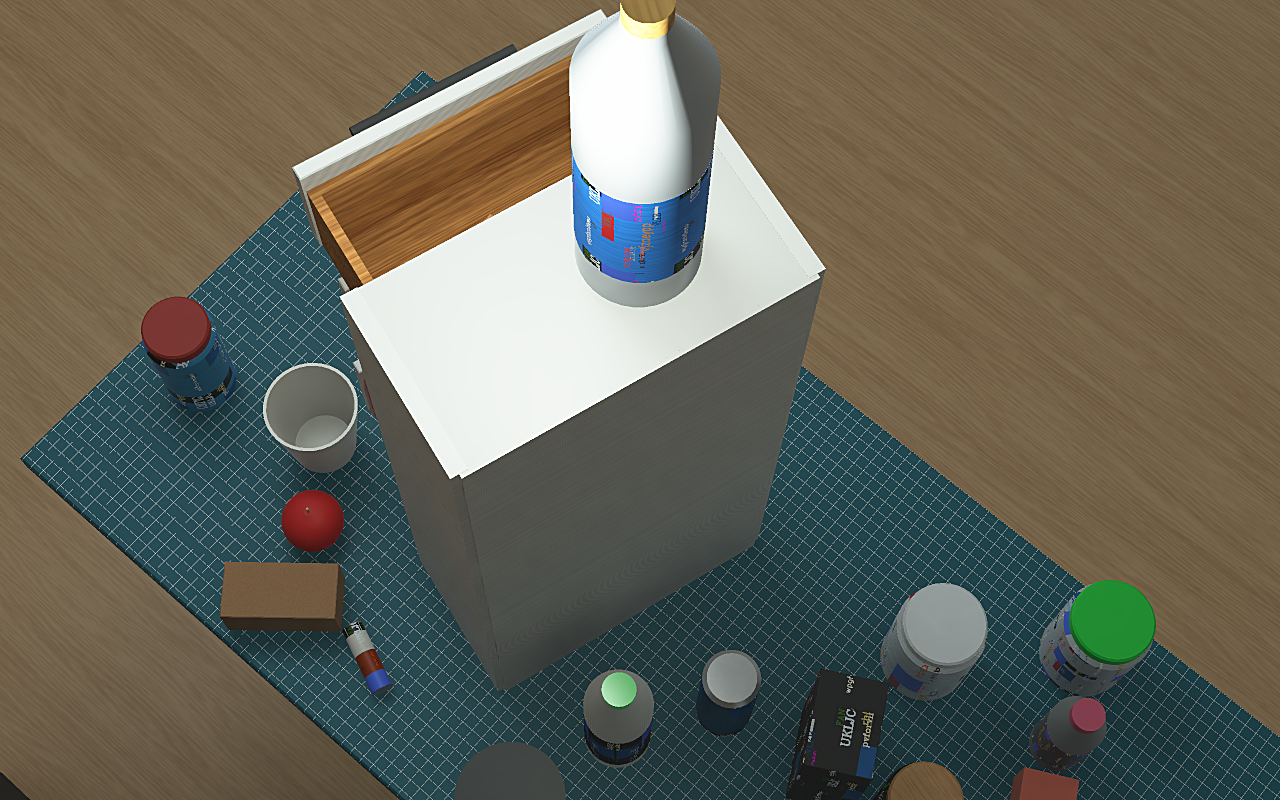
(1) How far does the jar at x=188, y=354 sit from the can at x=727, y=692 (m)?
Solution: Estimated: 0.60 m.
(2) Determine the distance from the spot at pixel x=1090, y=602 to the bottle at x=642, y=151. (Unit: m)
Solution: Approximately 0.83 m.
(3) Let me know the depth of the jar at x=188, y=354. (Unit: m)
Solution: Maybe 1.84 m.
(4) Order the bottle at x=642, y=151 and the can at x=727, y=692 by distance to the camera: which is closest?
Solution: That's the bottle.
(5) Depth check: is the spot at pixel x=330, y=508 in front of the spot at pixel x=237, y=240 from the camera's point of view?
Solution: Yes.
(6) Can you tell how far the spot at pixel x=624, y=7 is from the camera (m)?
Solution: Estimated at 1.05 m.
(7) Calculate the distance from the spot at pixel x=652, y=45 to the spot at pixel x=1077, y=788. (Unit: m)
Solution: Best guess: 0.99 m.
